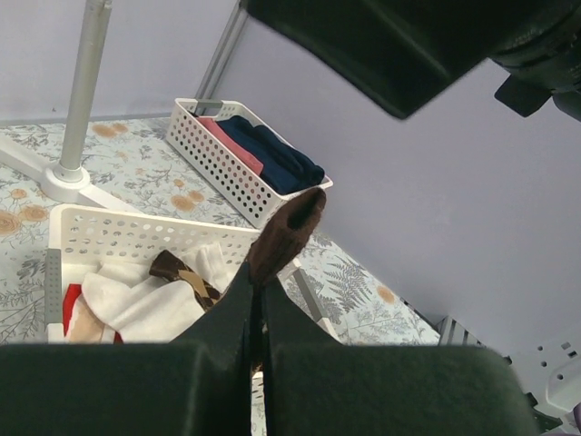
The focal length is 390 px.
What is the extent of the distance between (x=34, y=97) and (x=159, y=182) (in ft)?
0.759

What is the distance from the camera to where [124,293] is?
1.338 feet

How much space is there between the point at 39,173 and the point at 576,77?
556 millimetres

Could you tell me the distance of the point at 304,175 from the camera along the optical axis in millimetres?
795

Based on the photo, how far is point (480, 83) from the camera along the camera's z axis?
696 millimetres

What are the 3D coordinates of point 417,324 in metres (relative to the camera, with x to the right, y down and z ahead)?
(0.233, 0.198, 0.734)

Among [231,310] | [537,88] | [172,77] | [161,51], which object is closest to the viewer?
[231,310]

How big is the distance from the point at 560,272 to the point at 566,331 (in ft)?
1.090

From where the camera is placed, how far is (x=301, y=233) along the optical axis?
0.120 m

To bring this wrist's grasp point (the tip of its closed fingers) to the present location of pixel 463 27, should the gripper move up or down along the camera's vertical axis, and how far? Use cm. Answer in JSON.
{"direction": "up", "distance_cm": 8.6}

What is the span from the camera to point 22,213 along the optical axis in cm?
44.8

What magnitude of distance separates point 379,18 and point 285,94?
0.753m

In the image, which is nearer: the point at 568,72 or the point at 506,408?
the point at 506,408

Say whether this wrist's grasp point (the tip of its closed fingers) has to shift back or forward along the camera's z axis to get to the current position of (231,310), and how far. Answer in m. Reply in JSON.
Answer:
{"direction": "back", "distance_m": 0.052}

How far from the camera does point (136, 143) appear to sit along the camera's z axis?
69.4 cm

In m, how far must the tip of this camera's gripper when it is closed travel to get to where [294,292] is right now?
0.380

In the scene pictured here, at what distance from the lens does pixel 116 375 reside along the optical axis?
0.104 ft

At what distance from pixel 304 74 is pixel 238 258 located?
464mm

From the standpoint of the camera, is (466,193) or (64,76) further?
(466,193)

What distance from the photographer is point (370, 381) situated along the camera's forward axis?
0.033 meters

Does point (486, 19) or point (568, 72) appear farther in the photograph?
point (568, 72)

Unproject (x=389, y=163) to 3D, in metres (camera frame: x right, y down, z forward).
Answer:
(0.197, -0.108, 0.797)

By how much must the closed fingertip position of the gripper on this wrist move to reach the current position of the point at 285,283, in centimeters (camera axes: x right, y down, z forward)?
(0.4, 7.0, 38.5)

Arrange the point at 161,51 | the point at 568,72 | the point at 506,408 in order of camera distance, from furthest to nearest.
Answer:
the point at 161,51
the point at 568,72
the point at 506,408

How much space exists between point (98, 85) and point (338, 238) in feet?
1.869

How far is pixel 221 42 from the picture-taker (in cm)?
86.2

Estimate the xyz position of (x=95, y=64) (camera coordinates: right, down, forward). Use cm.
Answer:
(-21.1, -16.7, 40.8)
